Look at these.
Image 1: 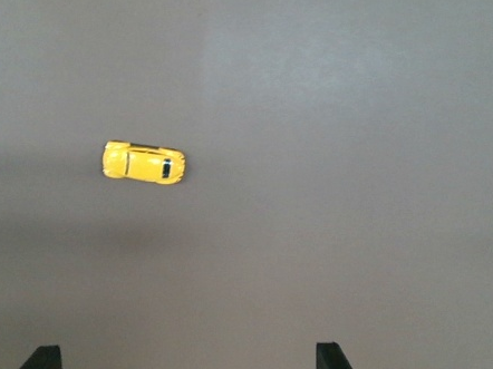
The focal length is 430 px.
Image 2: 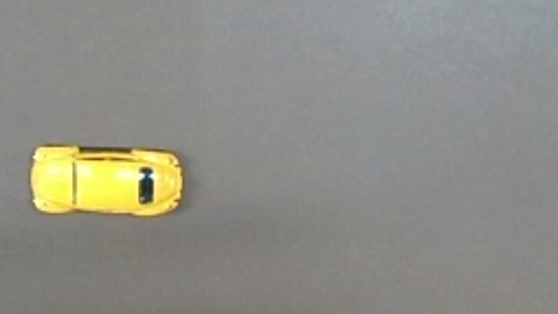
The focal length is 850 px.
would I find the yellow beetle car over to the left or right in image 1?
Left.

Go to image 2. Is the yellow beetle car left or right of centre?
Left.

